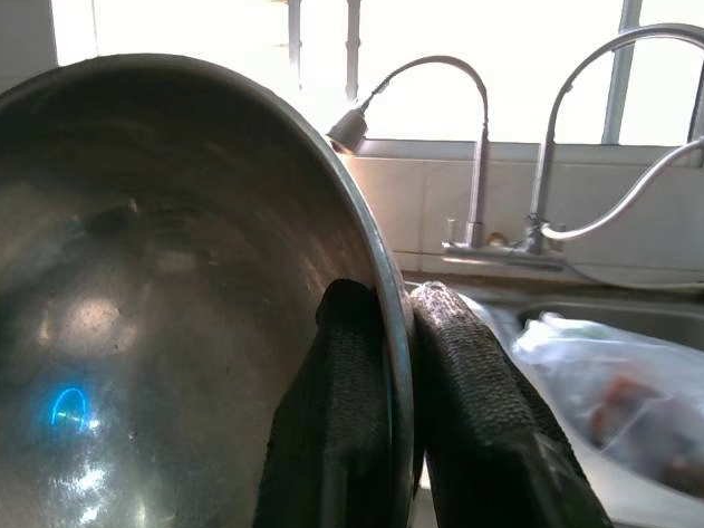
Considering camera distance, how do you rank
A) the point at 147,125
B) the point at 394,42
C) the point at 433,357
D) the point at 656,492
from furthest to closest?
the point at 394,42, the point at 656,492, the point at 147,125, the point at 433,357

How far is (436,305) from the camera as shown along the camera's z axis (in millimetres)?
82

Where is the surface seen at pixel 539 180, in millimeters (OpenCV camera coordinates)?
(245, -109, 592)

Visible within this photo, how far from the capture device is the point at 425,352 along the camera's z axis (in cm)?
7.6

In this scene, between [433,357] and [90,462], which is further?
[90,462]

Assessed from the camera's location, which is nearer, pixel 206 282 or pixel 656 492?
pixel 206 282

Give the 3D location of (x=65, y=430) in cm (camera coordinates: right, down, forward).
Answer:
(-8.4, 4.9, 13.4)

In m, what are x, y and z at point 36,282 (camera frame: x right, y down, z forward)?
(-0.096, 0.006, 0.137)

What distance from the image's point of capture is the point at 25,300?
0.136m

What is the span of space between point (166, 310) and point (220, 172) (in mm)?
47

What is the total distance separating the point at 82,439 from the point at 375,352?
111mm

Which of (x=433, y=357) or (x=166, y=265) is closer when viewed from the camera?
(x=433, y=357)

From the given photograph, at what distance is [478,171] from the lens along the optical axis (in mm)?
604

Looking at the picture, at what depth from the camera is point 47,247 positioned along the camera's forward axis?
137mm

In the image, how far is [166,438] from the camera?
0.428 ft

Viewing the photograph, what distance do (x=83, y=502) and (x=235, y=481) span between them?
4.6 cm

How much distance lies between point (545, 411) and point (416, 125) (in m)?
0.781

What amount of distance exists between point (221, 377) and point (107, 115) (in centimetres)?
7.7

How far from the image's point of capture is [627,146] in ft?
2.222

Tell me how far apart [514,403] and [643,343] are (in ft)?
1.389

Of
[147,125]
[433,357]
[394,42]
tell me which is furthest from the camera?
[394,42]

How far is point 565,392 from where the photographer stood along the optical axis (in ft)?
1.409

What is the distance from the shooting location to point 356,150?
1.792ft
